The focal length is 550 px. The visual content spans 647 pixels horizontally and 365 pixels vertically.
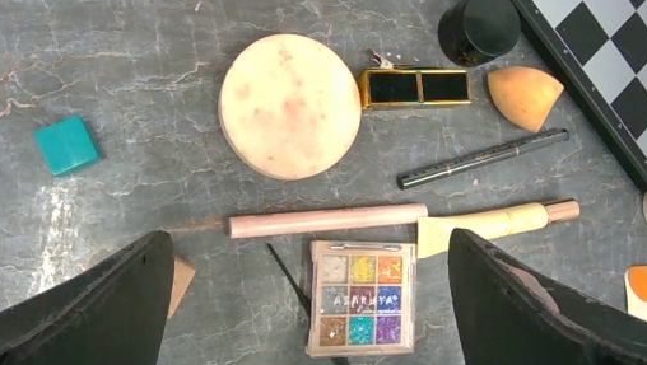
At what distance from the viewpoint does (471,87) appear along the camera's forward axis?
15.45 inches

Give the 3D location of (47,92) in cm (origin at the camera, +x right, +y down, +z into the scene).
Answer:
(-15.6, -5.1, 30.6)

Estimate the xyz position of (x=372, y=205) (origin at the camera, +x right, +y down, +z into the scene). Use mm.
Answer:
(32, 15, 364)

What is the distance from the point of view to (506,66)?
0.402m

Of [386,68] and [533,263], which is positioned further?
[533,263]

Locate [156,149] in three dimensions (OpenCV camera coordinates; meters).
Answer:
(-0.099, -0.020, 0.323)

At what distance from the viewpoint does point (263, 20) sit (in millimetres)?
346

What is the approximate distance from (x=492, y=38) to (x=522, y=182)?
0.357 ft

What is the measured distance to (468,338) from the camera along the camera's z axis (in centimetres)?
12.9

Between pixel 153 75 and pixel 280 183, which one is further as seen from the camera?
pixel 280 183

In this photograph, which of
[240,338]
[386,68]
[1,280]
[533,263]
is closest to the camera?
[1,280]

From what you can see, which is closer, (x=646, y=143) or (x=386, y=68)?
(x=386, y=68)

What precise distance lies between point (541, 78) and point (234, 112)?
0.205 metres

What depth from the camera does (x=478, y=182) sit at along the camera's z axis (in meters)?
0.390

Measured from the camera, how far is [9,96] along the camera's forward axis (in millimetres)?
299

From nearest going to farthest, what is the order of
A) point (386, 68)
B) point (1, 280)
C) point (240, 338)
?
point (1, 280) → point (240, 338) → point (386, 68)

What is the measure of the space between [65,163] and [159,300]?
184 mm

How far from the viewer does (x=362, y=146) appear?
0.364 meters

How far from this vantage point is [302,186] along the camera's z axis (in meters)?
0.350

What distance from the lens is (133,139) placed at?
319 millimetres

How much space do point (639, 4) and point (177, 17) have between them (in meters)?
0.343

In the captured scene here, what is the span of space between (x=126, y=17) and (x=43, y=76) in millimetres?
58

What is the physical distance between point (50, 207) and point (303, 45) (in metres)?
0.176
